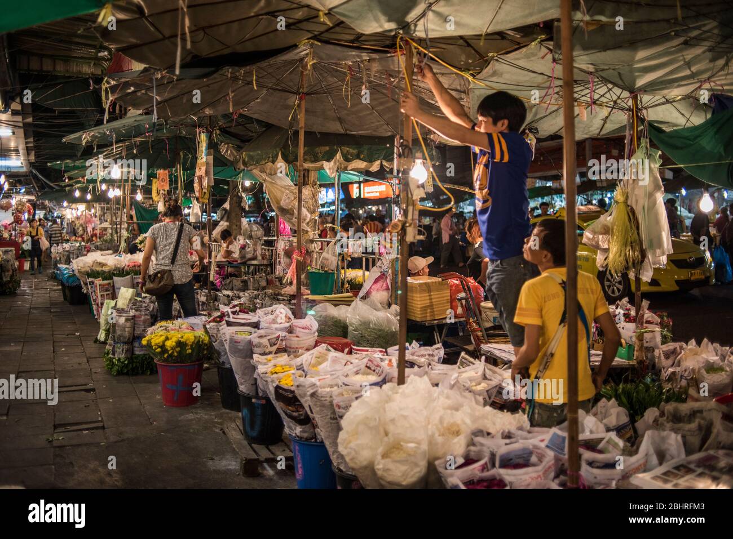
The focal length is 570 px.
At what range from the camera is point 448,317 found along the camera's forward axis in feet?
22.5

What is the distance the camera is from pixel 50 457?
488 cm

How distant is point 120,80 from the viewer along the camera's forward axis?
5750 mm

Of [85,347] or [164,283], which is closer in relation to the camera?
[164,283]

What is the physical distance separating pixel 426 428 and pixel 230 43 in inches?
133

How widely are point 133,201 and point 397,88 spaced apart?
65.1 feet

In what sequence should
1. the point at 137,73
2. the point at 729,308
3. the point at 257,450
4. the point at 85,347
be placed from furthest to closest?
the point at 729,308
the point at 85,347
the point at 137,73
the point at 257,450

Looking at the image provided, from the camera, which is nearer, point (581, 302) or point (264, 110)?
point (581, 302)

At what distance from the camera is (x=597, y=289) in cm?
333

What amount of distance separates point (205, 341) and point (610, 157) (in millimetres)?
13367

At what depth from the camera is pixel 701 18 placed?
13.2ft

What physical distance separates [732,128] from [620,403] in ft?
9.36

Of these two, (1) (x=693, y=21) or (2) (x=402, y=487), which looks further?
(1) (x=693, y=21)

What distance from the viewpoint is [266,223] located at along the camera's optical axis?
928 inches

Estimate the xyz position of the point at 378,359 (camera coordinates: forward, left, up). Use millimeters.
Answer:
(4402, -89, -697)

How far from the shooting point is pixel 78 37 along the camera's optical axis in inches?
399

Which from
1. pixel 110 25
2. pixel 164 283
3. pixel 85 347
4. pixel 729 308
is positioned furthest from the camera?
pixel 729 308

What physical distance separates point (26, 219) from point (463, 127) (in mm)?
40344

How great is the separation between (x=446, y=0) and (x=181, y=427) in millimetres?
4521

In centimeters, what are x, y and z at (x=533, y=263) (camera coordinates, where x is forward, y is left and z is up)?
(351, -103, 3)

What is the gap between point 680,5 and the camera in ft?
12.6

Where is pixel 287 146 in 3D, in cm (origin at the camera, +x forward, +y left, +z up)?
(913, 127, 197)

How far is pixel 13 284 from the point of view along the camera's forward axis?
54.5ft
